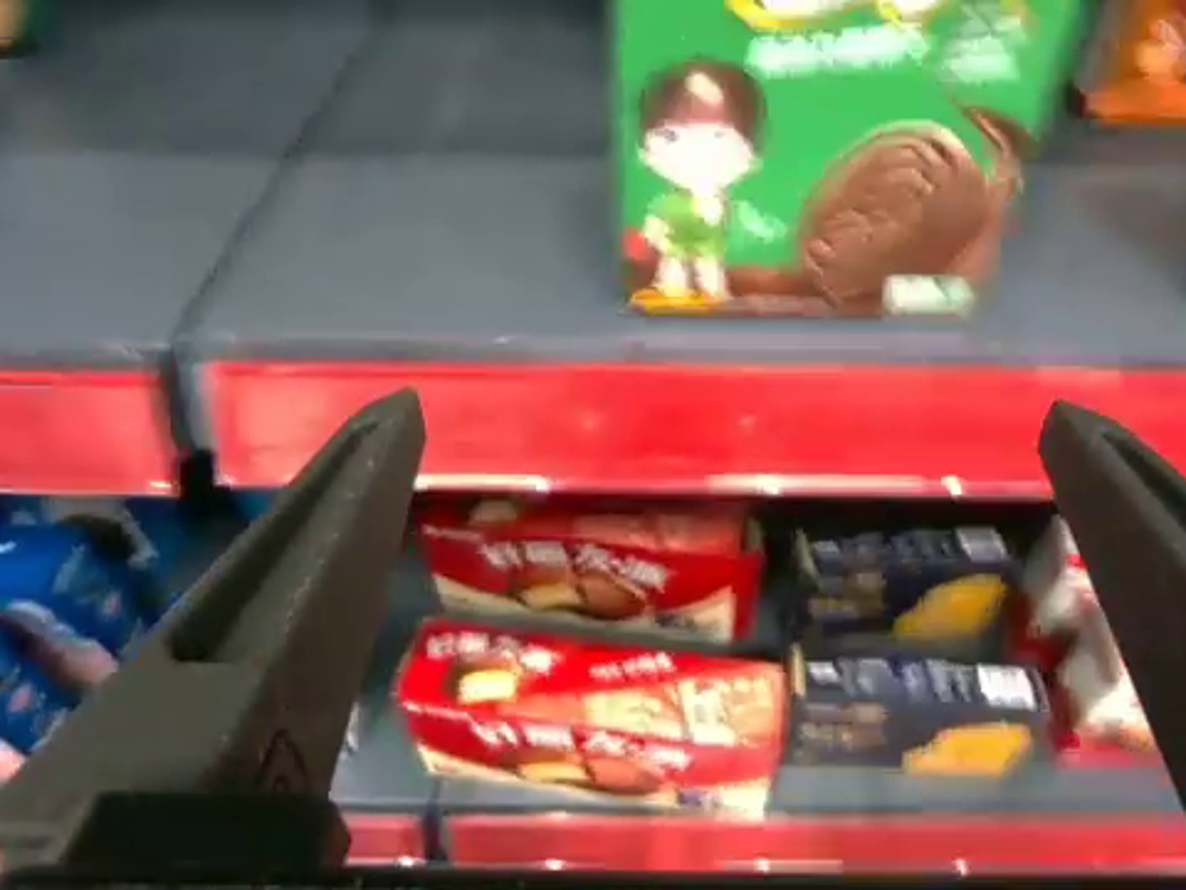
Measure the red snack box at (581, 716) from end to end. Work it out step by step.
Physical size ≈ 23.4 cm
Endpoints: (396, 691), (782, 745)
Apparent size = √((782 - 396)² + (745 - 691)²) = 390 px
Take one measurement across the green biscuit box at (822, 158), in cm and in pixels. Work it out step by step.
Physical size ≈ 10.8 cm
Endpoints: (621, 158), (1021, 158)
Apparent size = 1021 - 621 = 400 px
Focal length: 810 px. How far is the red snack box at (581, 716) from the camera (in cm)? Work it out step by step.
Distance from the camera = focal length · physical size / apparent size = 810 · 23.4 / 390 = 48.6 cm
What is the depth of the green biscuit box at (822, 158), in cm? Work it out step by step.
Distance from the camera = focal length · physical size / apparent size = 810 · 10.8 / 400 = 21.9 cm
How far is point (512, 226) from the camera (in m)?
0.300
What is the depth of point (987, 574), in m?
0.575
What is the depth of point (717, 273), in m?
0.242
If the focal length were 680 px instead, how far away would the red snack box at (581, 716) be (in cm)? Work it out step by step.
Distance from the camera = focal length · physical size / apparent size = 680 · 23.4 / 390 = 40.8 cm
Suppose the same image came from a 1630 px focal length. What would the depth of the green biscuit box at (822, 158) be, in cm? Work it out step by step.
Distance from the camera = focal length · physical size / apparent size = 1630 · 10.8 / 400 = 44.0 cm
